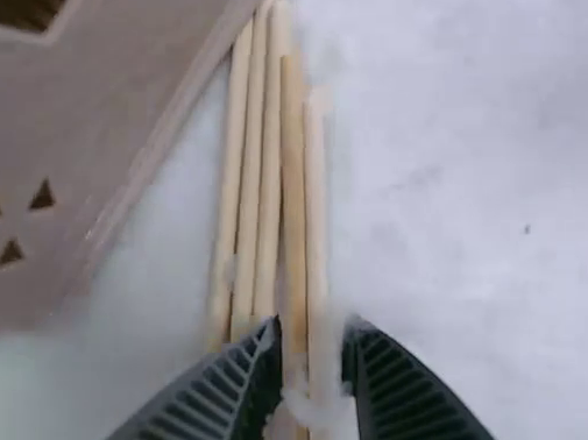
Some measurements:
A string stretched from the spot at pixel column 583, row 242 to the spot at pixel column 537, row 163 would measure 24 mm.
The spot at pixel column 505, row 89 lies at a distance from the spot at pixel column 491, row 300 of about 56 mm.
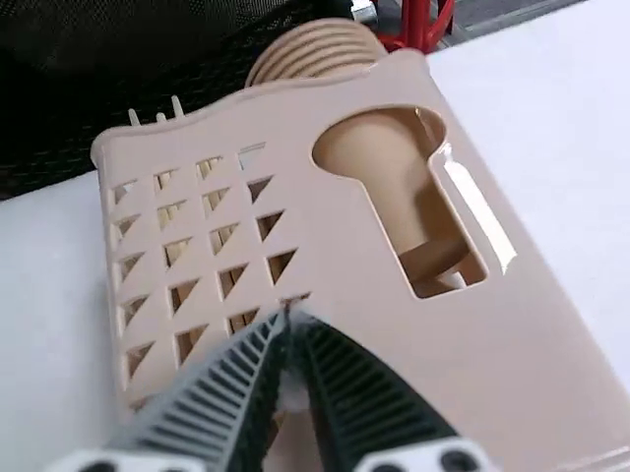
A string stretched from the spot at pixel column 527, row 57 to the spot at pixel column 431, row 456 would measure 285 mm.
The spot at pixel column 535, row 226 lies at a distance from the spot at pixel column 559, row 66 of about 122 mm.
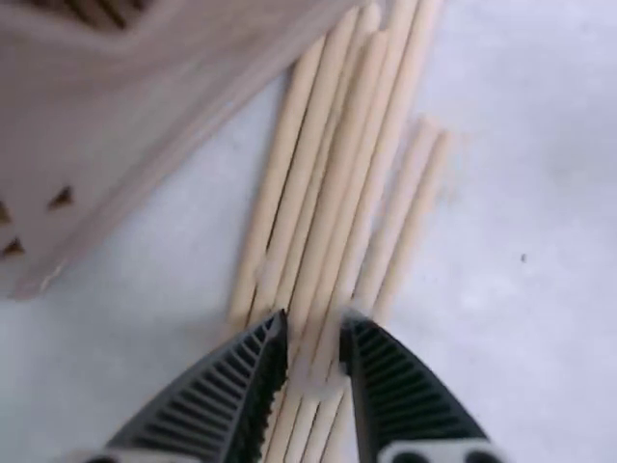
A string stretched from the spot at pixel column 483, row 301 to the spot at pixel column 15, row 365 would measure 146 mm.
The spot at pixel column 429, row 437 lies at a distance from the spot at pixel column 179, row 232 of about 81 mm.
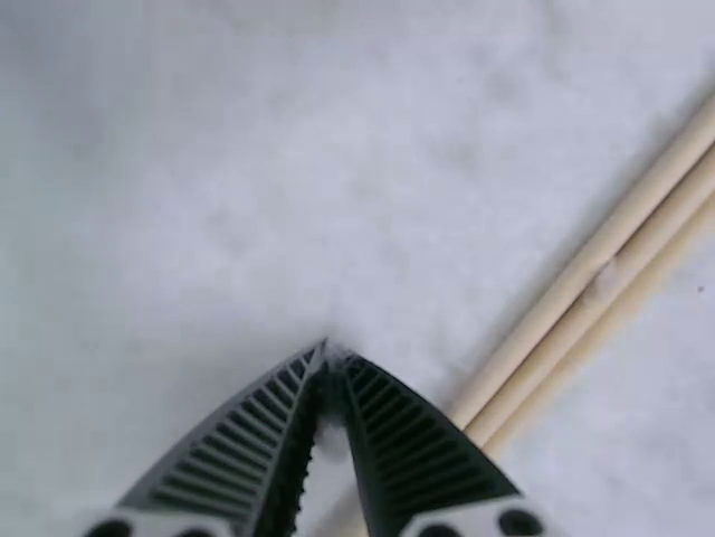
A string stretched from the spot at pixel column 520, row 25 to the spot at pixel column 495, row 50 would measure 6 mm.
The spot at pixel column 630, row 338 lies at a distance from the spot at pixel column 488, row 156 of about 54 mm.
